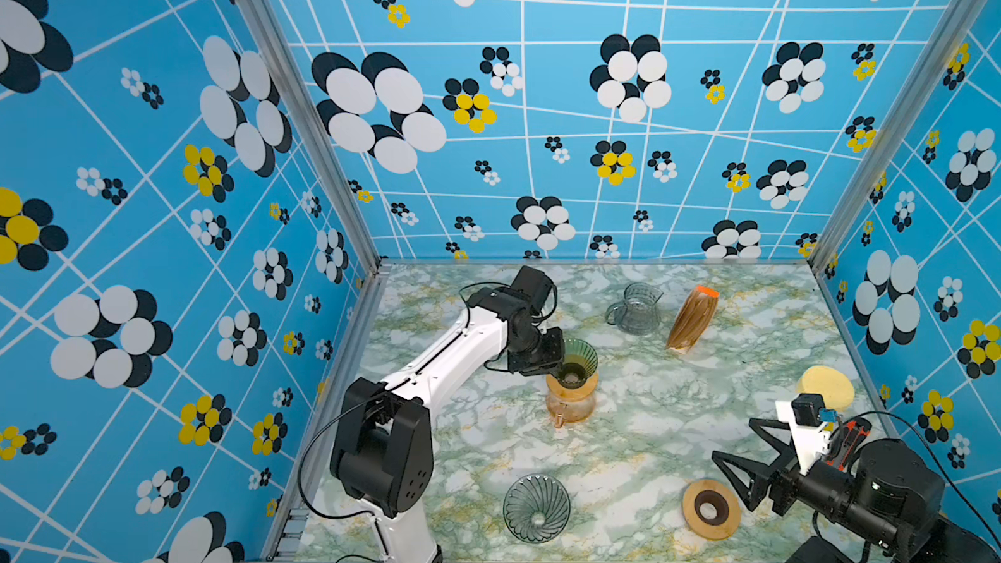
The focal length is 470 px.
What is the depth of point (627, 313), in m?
1.049
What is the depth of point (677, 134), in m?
0.999
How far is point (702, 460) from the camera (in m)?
0.896
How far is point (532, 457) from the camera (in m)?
0.905
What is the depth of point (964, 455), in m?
0.815
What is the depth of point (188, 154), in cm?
67.8
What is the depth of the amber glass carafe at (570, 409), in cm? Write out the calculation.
Actual span ≈ 9.8 cm
Endpoints: (547, 409), (594, 409)
Span in pixels = 594 - 547 = 47 px
Depth = focal length × actual span / span in pixels = 470 × 9.8 / 47 = 98.0 cm
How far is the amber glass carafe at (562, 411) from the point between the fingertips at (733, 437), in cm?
39.2
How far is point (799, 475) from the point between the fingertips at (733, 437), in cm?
10.3
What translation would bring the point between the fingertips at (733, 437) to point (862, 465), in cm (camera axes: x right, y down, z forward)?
7.2, -2.1, -17.2
